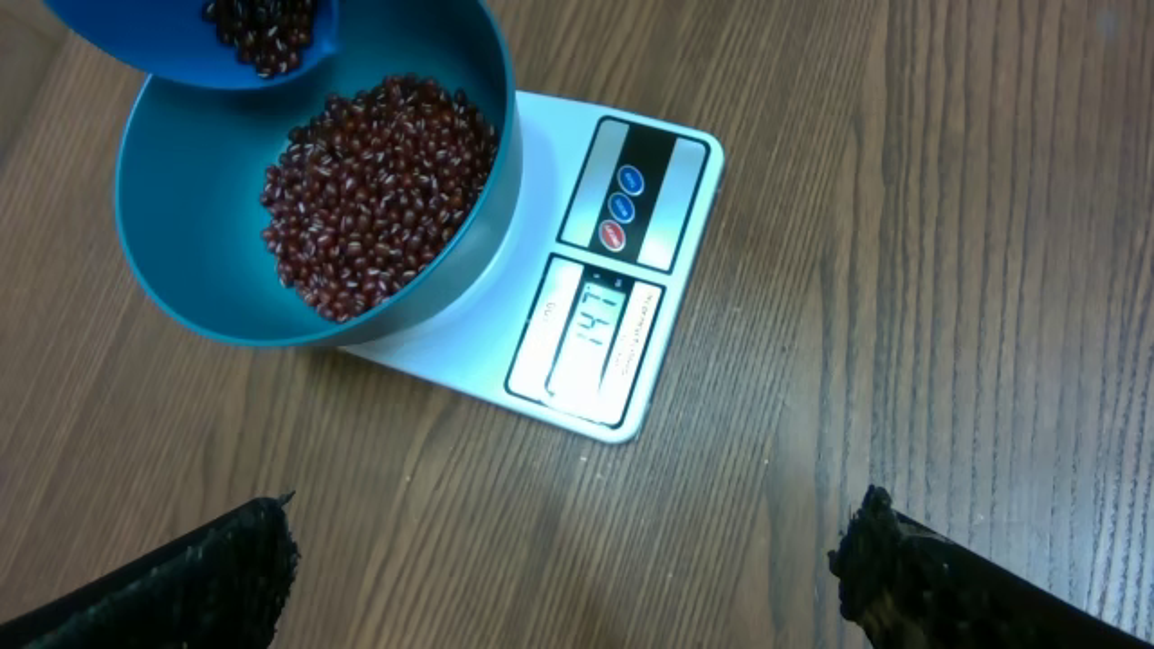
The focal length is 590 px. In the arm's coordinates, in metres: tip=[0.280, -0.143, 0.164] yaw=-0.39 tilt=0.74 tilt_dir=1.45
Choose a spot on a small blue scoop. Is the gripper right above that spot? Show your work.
Small blue scoop: pixel (154, 33)
Going straight down, the gripper lands at: (667, 497)
Error right in the picture ≈ -0.190 m
Error up in the picture ≈ 0.180 m
Picture right, in the arm's axes = (cos(yaw), sin(yaw)) = (cos(-0.39), sin(-0.39)) = (0.925, -0.380)
Picture up, in the arm's axes = (-sin(yaw), cos(yaw)) = (0.380, 0.925)
Move = error right × picture right + error up × picture up = -0.190 × (0.925, -0.380) + 0.180 × (0.380, 0.925) = (-0.107, 0.239) m
Target = tip + move = (0.280, -0.143) + (-0.107, 0.239) = (0.173, 0.096) m
Length of the move = √((-0.107)² + 0.239²) = 0.262 m
Lined up (within 0.02 m)? 0.262 ≥ 0.02, so no
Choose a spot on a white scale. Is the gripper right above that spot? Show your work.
White scale: pixel (547, 343)
Going straight down, the gripper lands at: (667, 497)
Error right in the picture ≈ -0.050 m
Error up in the picture ≈ 0.067 m
Picture right, in the arm's axes = (cos(yaw), sin(yaw)) = (cos(-0.39), sin(-0.39)) = (0.925, -0.380)
Picture up, in the arm's axes = (-sin(yaw), cos(yaw)) = (0.380, 0.925)
Move = error right × picture right + error up × picture up = -0.050 × (0.925, -0.380) + 0.067 × (0.380, 0.925) = (-0.021, 0.081) m
Target = tip + move = (0.280, -0.143) + (-0.021, 0.081) = (0.259, -0.062) m
Length of the move = √((-0.021)² + 0.081²) = 0.084 m
Lined up (within 0.02 m)? 0.084 ≥ 0.02, so no
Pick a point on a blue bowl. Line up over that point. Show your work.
Blue bowl: pixel (202, 143)
Going straight down, the gripper lands at: (667, 497)
Error right in the picture ≈ -0.196 m
Error up in the picture ≈ 0.152 m
Picture right, in the arm's axes = (cos(yaw), sin(yaw)) = (cos(-0.39), sin(-0.39)) = (0.925, -0.380)
Picture up, in the arm's axes = (-sin(yaw), cos(yaw)) = (0.380, 0.925)
Move = error right × picture right + error up × picture up = -0.196 × (0.925, -0.380) + 0.152 × (0.380, 0.925) = (-0.124, 0.215) m
Target = tip + move = (0.280, -0.143) + (-0.124, 0.215) = (0.156, 0.072) m
Length of the move = √((-0.124)² + 0.215²) = 0.248 m
Lined up already (within 0.02 m)? 0.248 ≥ 0.02, so no
